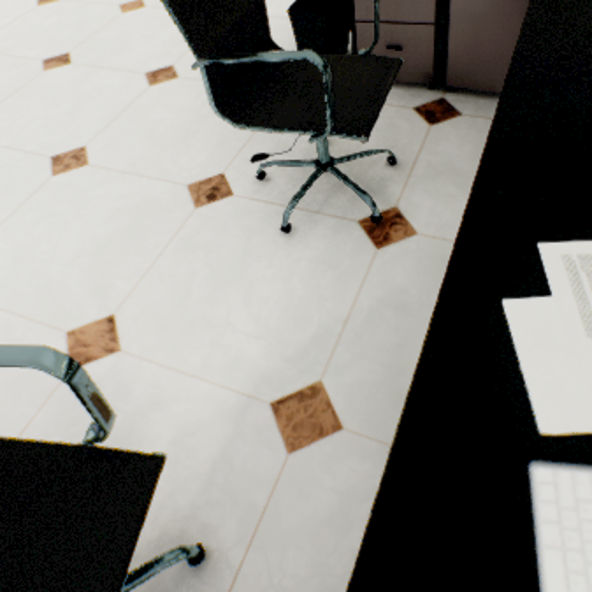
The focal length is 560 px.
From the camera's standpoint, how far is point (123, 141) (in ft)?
8.42

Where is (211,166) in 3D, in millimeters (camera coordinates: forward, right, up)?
(2365, -362, 568)

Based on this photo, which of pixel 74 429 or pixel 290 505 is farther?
pixel 74 429

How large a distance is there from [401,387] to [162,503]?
2.26ft

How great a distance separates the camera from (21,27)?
3550 millimetres

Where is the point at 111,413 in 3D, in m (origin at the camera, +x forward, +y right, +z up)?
(1.11, -0.34, -0.21)

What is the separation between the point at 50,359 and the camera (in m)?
0.95

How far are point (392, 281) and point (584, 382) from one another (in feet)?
3.61

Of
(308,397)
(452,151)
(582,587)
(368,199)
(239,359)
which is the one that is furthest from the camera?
(452,151)

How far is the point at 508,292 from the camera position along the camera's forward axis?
2.87ft

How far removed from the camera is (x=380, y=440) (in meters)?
1.56

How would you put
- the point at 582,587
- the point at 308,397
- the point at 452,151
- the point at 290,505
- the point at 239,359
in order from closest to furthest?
the point at 582,587, the point at 290,505, the point at 308,397, the point at 239,359, the point at 452,151

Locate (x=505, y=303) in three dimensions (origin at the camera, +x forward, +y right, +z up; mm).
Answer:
(864, 321, -5)

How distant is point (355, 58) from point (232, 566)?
1581 millimetres

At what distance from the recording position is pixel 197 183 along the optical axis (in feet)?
7.57

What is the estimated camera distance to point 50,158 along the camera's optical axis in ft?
8.39

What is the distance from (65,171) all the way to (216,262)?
0.98 metres

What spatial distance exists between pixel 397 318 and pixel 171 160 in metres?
1.27

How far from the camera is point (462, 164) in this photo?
7.08 feet

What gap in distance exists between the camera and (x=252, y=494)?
1.53 metres

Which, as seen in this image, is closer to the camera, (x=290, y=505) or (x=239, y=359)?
(x=290, y=505)

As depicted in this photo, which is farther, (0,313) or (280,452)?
(0,313)

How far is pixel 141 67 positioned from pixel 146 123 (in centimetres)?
59
